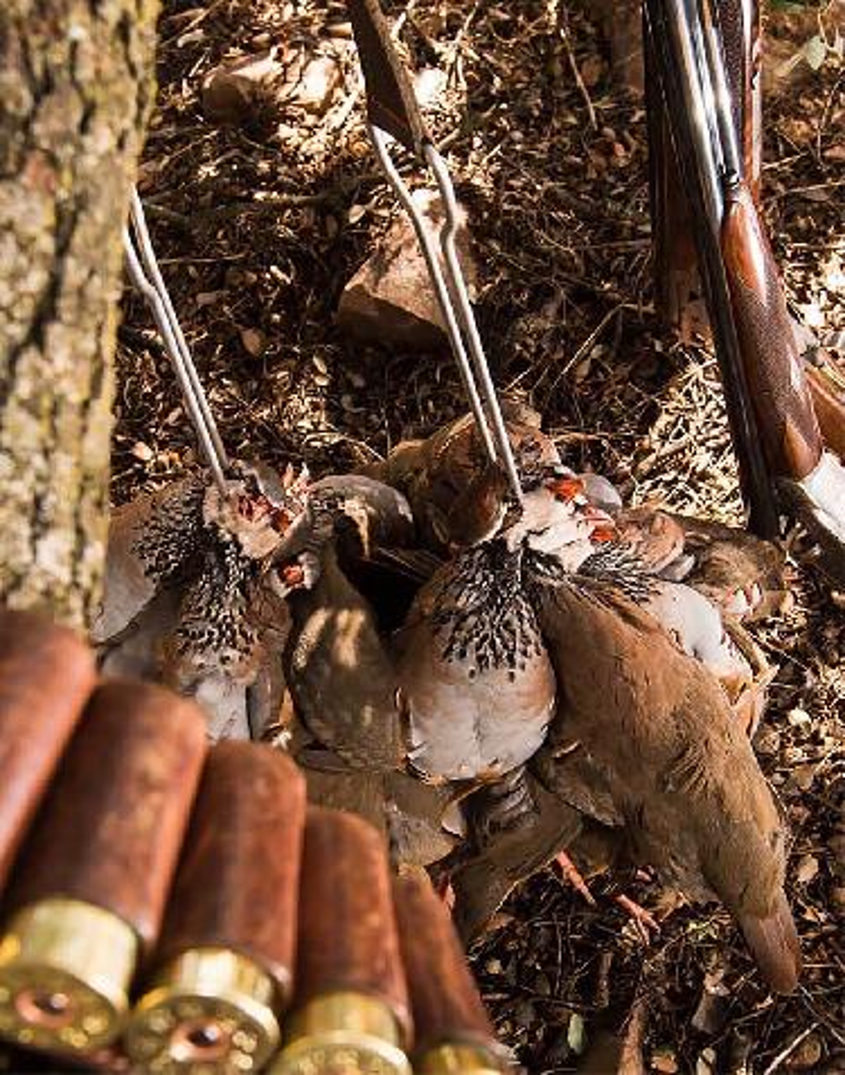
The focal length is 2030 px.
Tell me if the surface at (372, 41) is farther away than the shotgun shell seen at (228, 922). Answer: yes
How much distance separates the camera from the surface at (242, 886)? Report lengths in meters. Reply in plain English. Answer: In camera coordinates, the surface at (242, 886) has a depth of 0.337 meters.
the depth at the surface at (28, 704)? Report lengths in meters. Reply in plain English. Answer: The estimated depth of the surface at (28, 704) from the camera is 0.334 meters.
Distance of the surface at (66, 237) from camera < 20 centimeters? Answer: no
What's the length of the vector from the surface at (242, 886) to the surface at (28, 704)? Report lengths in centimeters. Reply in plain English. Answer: A string stretched from the surface at (242, 886) to the surface at (28, 704) would measure 4.6 centimeters.
